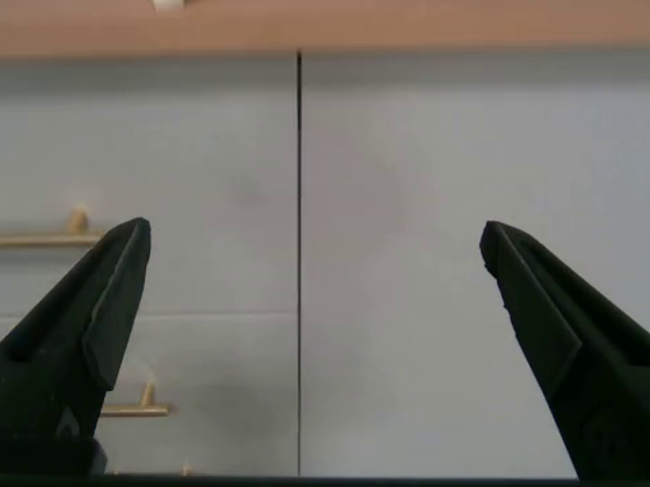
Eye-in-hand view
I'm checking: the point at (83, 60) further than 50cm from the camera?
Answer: No
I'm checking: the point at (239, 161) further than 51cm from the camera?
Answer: No
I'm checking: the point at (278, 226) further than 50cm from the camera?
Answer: No
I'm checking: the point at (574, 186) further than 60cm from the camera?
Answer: No
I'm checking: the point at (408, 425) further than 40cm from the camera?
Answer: Yes
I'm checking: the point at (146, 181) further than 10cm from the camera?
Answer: Yes
